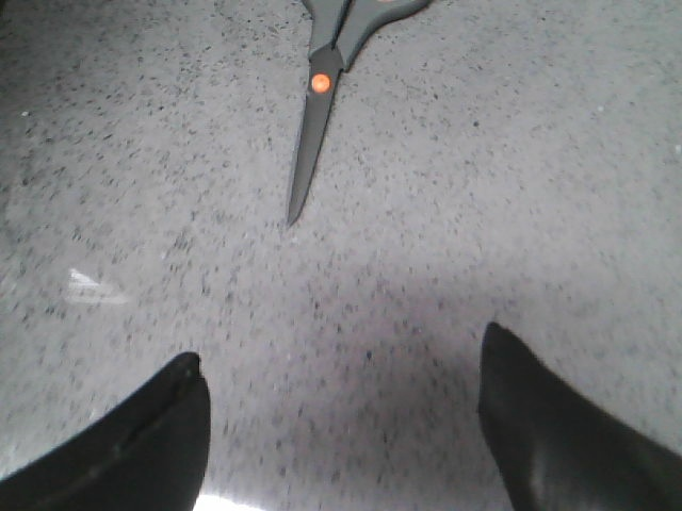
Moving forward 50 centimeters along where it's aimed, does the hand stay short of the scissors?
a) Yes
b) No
b
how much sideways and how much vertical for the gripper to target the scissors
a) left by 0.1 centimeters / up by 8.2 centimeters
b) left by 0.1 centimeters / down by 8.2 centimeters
a
